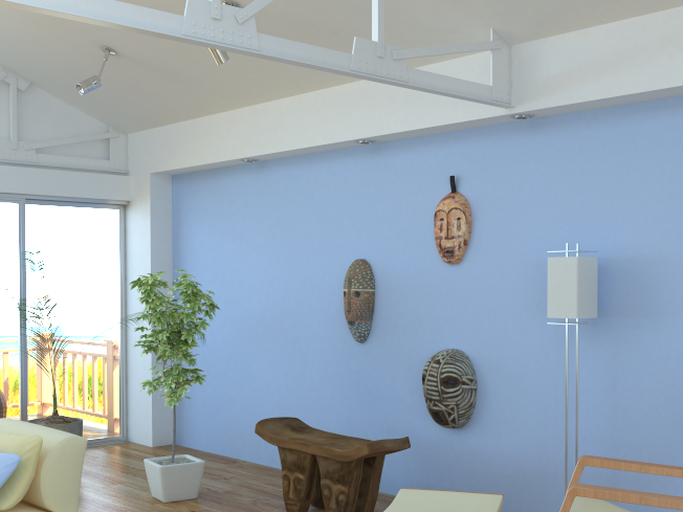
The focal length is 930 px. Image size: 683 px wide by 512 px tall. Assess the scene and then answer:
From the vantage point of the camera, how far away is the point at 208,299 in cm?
572

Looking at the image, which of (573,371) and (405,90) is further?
(405,90)

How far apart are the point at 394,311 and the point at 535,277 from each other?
1083mm

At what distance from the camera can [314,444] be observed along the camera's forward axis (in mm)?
5099

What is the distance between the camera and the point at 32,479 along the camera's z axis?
4.01m

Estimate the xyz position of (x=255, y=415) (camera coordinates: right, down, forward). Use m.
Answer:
(-0.63, 1.17, 6.77)

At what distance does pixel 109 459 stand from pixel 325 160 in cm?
281

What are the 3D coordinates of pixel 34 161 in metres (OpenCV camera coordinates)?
(-2.35, -0.72, 7.24)

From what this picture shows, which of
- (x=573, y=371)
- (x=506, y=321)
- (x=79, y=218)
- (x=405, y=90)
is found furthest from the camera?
(x=79, y=218)

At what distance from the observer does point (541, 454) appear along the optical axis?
489 centimetres

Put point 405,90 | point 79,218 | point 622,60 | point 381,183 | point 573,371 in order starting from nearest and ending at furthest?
point 622,60 < point 573,371 < point 405,90 < point 381,183 < point 79,218

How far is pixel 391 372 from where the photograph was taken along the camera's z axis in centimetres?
574

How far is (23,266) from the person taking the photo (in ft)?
23.5

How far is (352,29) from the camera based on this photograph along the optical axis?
516cm

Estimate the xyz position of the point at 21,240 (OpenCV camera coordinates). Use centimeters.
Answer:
(-244, -12, 717)

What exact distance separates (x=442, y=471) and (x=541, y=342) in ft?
3.47

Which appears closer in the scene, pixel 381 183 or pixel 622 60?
pixel 622 60

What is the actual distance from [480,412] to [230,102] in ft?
9.31

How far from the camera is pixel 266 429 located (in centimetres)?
542

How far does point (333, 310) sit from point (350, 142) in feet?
3.64

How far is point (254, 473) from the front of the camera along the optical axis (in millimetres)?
6386

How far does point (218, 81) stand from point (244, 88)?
181 mm
